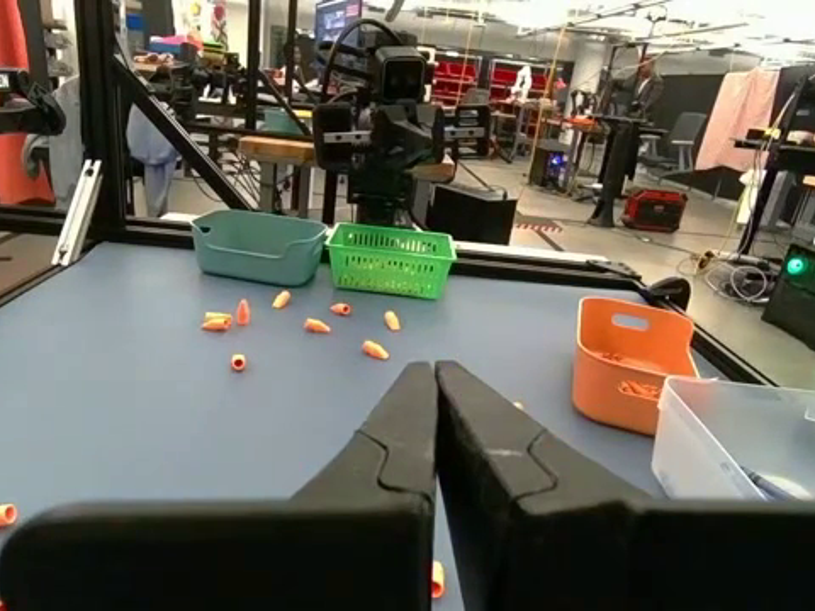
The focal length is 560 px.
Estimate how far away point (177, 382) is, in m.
0.430
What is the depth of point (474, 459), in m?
0.073
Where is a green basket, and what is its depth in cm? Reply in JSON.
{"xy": [389, 260], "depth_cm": 64.5}
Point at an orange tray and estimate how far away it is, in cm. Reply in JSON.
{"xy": [635, 336], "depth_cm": 54.3}
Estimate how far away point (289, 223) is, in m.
0.716
